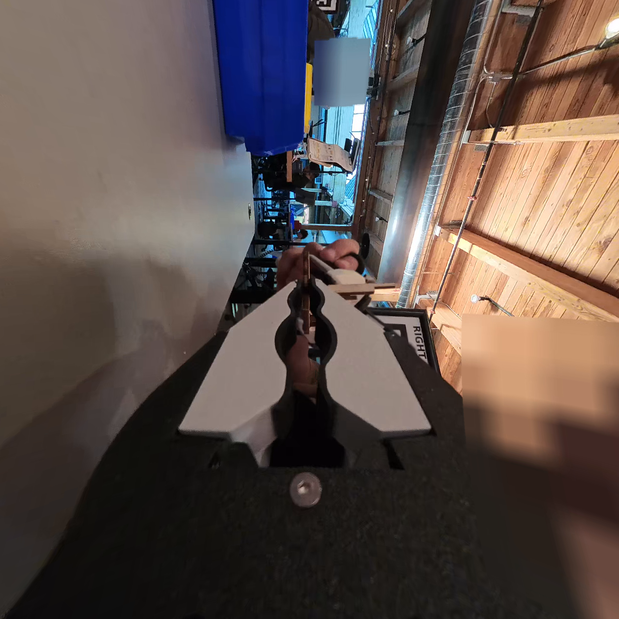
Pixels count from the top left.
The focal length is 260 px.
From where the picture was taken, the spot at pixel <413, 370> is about 8.1 cm away.
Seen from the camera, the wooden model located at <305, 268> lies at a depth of 15.5 cm.
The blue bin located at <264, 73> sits 30.7 cm from the camera.
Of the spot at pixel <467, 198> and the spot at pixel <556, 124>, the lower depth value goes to the spot at pixel <556, 124>.
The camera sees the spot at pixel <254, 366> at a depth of 8.2 cm.
